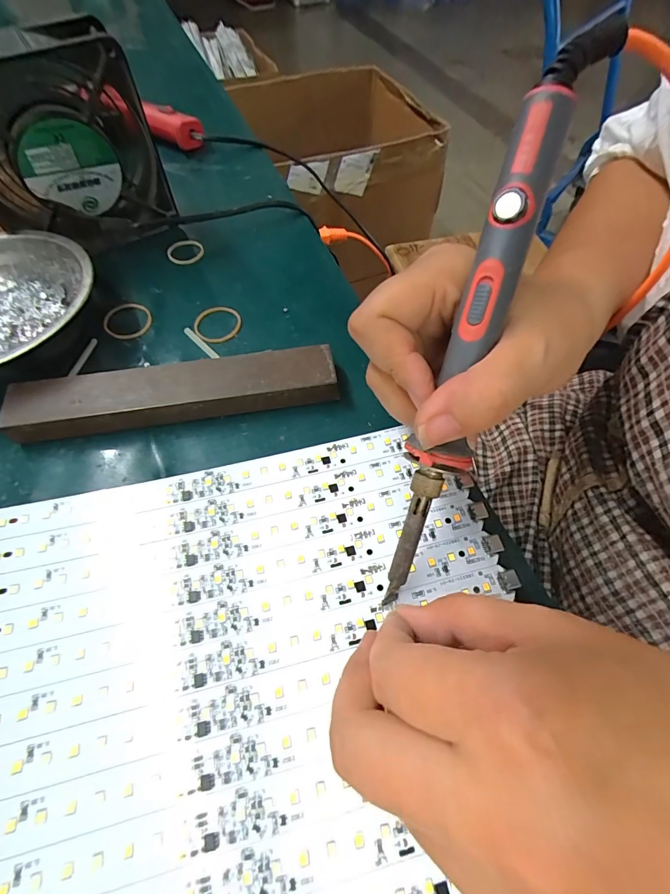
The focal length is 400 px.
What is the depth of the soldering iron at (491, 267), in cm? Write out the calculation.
Edge pixels: (600, 15), (382, 606)
True span across the view ~ 24.4 cm
Span in the image = sqrt((600 - 382)**2 + (606 - 15)**2) = 630 px
Distance from the camera = focal length * true span / span in the image = 400 * 24.4 / 630 = 15.5 cm
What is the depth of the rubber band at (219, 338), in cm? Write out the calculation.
Edge pixels: (193, 325), (242, 325)
True span across the view ~ 3.5 cm
Span in the image = 242 - 193 = 49 px
Distance from the camera = focal length * true span / span in the image = 400 * 3.5 / 49 = 28.6 cm
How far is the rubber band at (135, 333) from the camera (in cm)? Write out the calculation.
Edge pixels: (103, 321), (152, 321)
True span across the view ~ 3.5 cm
Span in the image = 152 - 103 = 49 px
Distance from the camera = focal length * true span / span in the image = 400 * 3.5 / 49 = 28.6 cm
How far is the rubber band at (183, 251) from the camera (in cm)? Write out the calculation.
Edge pixels: (166, 252), (204, 252)
True span across the view ~ 3.1 cm
Span in the image = 204 - 166 = 38 px
Distance from the camera = focal length * true span / span in the image = 400 * 3.1 / 38 = 32.6 cm
